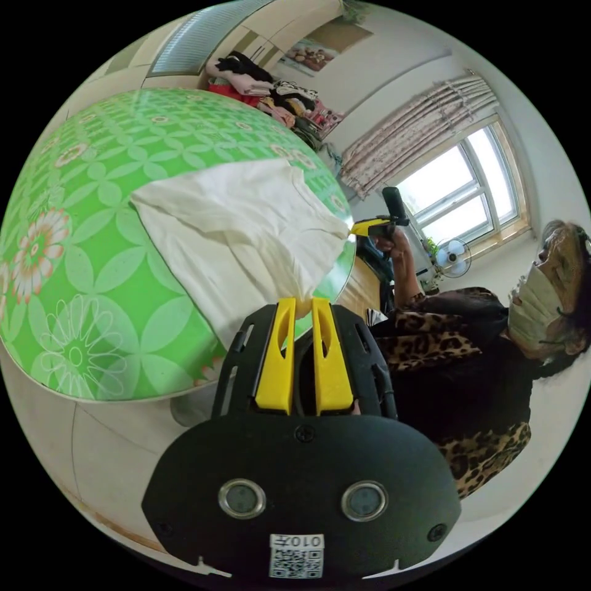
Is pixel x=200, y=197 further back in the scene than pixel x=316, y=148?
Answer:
no
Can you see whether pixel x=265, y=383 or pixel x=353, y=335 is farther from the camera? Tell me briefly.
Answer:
Farther: pixel x=353, y=335
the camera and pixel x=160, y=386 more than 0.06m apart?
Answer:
yes
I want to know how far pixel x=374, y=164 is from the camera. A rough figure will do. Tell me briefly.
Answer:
Estimated at 1.42m.
